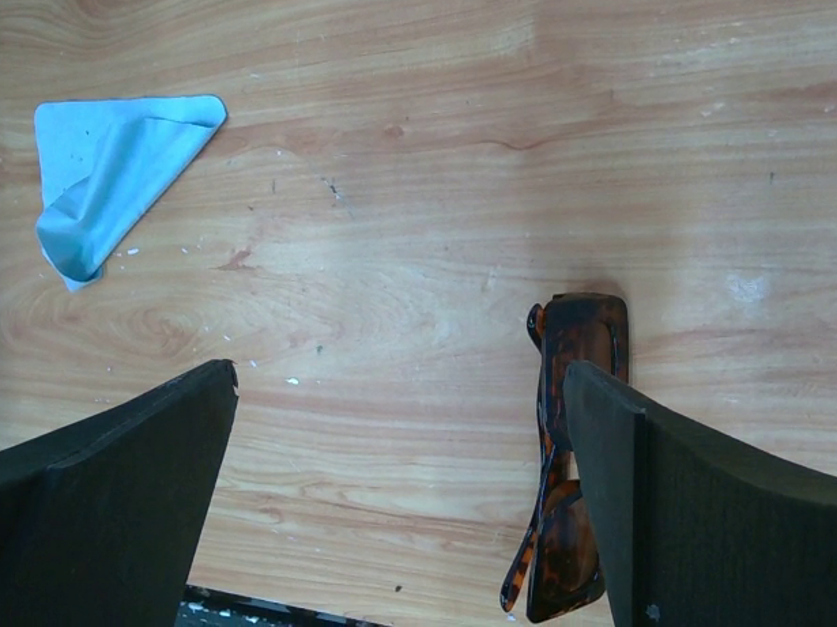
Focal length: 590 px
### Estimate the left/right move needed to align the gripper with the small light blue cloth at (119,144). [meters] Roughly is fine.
Close to 0.16 m to the left.

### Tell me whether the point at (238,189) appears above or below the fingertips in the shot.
The point at (238,189) appears above the fingertips in the shot.

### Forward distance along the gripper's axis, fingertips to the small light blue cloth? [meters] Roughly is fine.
The small light blue cloth is 0.19 m ahead.

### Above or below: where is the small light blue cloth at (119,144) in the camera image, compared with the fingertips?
The small light blue cloth at (119,144) appears above the fingertips in the camera image.

